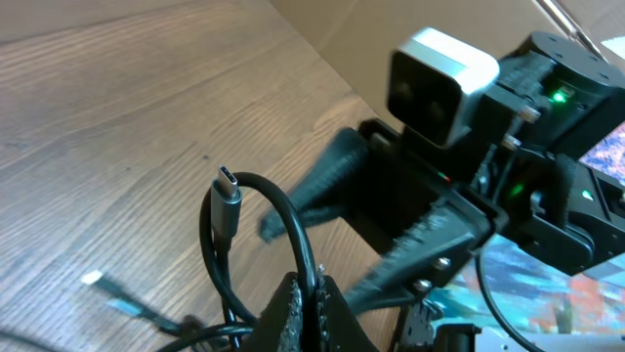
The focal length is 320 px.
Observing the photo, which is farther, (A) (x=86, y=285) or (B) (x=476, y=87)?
(A) (x=86, y=285)

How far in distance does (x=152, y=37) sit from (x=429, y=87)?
1.969ft

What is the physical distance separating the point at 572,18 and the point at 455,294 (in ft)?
2.958

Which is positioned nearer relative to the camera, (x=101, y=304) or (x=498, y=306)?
(x=101, y=304)

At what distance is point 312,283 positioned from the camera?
0.277ft

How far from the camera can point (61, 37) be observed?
47.9 cm

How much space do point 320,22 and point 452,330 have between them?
767 mm

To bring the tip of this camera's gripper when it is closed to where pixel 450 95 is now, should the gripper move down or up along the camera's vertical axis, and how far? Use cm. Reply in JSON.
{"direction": "up", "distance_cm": 6.8}

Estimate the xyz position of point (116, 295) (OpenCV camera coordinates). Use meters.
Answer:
(-0.231, 0.140, 0.369)

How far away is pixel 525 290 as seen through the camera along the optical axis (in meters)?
1.011

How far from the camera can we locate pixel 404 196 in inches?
7.16

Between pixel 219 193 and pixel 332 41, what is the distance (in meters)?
0.842

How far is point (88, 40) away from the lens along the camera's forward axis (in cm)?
50.2

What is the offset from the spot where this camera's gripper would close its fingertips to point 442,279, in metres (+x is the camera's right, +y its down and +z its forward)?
(0.070, 0.021, 0.073)

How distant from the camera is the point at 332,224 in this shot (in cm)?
61.3

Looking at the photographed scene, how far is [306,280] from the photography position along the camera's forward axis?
85 millimetres

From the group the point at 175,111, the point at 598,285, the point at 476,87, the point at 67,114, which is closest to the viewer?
the point at 476,87

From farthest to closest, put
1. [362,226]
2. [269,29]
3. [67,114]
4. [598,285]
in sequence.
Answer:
[598,285]
[269,29]
[67,114]
[362,226]

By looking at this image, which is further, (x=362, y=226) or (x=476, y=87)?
(x=362, y=226)

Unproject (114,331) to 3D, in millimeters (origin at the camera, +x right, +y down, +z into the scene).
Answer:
(-224, 174, 353)

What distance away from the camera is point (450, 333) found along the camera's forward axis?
1.475ft

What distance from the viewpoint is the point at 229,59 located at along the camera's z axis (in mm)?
668

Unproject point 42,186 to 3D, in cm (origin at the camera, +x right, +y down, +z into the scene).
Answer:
(-32.7, 1.2, 37.8)

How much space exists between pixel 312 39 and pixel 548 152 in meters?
0.779

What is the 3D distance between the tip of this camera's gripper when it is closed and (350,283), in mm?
504

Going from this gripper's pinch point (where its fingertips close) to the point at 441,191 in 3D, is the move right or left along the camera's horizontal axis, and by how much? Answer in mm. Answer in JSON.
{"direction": "right", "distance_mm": 68}

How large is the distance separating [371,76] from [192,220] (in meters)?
0.619
